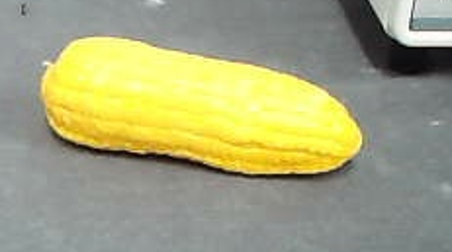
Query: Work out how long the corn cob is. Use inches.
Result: 5.4
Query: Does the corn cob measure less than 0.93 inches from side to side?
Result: No
